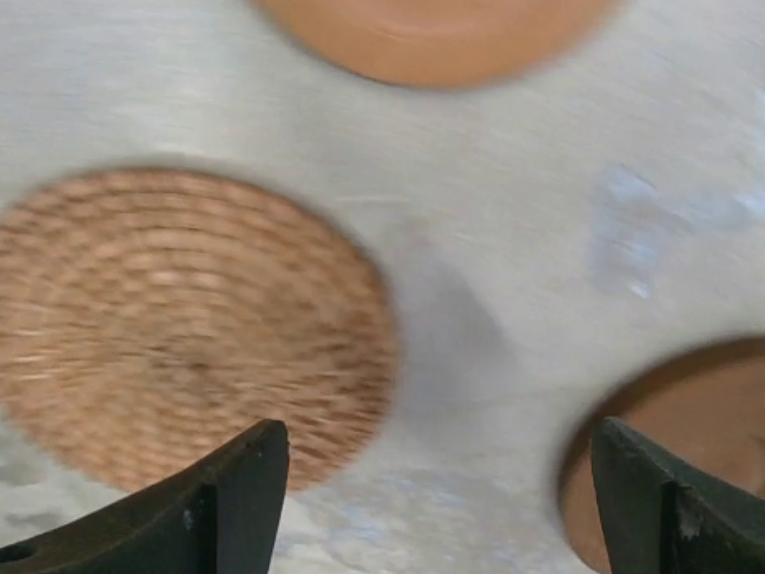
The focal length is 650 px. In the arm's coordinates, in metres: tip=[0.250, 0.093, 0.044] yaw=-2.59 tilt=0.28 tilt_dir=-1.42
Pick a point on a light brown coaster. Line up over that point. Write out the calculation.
Light brown coaster: at (408, 20)
Spot straight below the gripper: (425, 343)
Offset right in the picture ≈ -0.002 m
Offset up in the picture ≈ 0.080 m
Picture right, in the arm's axes = (cos(yaw), sin(yaw)) = (cos(-2.59), sin(-2.59)) = (-0.852, -0.524)
Picture up, in the arm's axes = (-sin(yaw), cos(yaw)) = (0.524, -0.852)
Move = offset right · picture right + offset up · picture up = -0.002 · (-0.852, -0.524) + 0.080 · (0.524, -0.852) = (0.044, -0.067) m
New position = tip + move = (0.250, 0.093) + (0.044, -0.067) = (0.294, 0.026) m
Length of the move = √(0.044² + (-0.067)²) = 0.080 m
Lined up before moving (within 0.02 m)? 0.080 ≥ 0.02, so no
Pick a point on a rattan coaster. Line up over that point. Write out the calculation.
Rattan coaster: at (152, 311)
Spot straight below the gripper: (425, 343)
Offset right in the picture ≈ -0.066 m
Offset up in the picture ≈ 0.018 m
Picture right, in the arm's axes = (cos(yaw), sin(yaw)) = (cos(-2.59), sin(-2.59)) = (-0.852, -0.524)
Picture up, in the arm's axes = (-sin(yaw), cos(yaw)) = (0.524, -0.852)
Move = offset right · picture right + offset up · picture up = -0.066 · (-0.852, -0.524) + 0.018 · (0.524, -0.852) = (0.066, 0.019) m
New position = tip + move = (0.250, 0.093) + (0.066, 0.019) = (0.316, 0.112) m
Length of the move = √(0.066² + 0.019²) = 0.069 m
Lined up before moving (within 0.02 m)? 0.069 ≥ 0.02, so no
